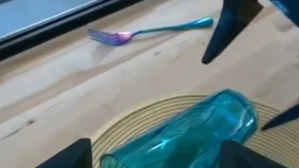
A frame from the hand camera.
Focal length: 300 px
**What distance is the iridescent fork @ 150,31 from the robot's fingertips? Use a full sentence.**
The distance separating the iridescent fork @ 150,31 from the fingertips is 0.388 m.

